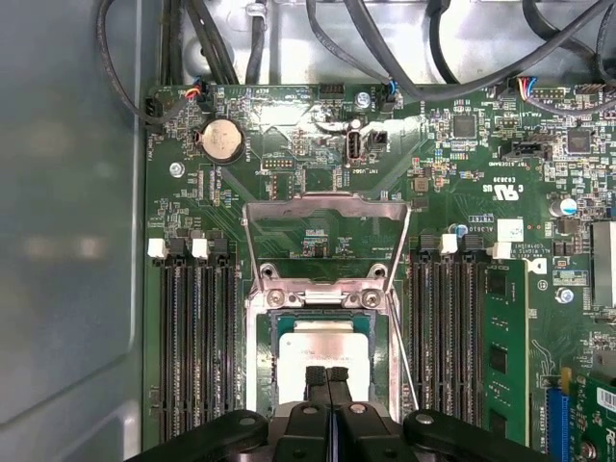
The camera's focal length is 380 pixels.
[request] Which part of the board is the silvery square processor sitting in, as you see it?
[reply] The processor is sitting in the socket below the raised metal frame, between the two banks of memory slots.
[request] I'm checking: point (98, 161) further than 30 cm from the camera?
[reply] nope
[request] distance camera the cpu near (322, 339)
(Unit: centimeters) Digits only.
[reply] 18.2
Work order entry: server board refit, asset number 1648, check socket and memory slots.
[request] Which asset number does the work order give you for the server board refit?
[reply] The work order gives asset number 1648.
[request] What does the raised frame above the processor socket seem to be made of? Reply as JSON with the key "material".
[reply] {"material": "metal"}
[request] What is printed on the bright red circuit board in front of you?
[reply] The circuit board is green, not red.
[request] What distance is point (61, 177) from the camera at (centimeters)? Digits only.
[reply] 13.1
